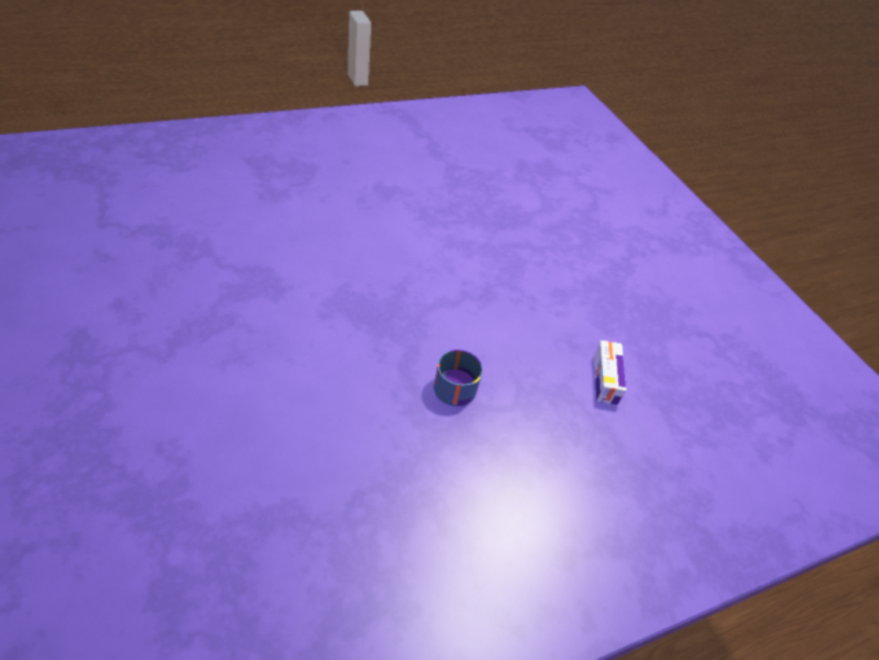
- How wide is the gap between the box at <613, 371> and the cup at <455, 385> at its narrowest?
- Roughly 129 millimetres.
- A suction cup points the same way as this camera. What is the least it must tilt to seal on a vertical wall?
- Roughly 47°.
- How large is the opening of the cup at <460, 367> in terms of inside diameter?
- Roughly 44 millimetres.
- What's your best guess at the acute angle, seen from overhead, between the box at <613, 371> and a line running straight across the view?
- Roughly 83°.
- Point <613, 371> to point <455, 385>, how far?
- Roughly 175 millimetres.
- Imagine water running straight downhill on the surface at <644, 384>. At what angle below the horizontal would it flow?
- Roughly 0°.
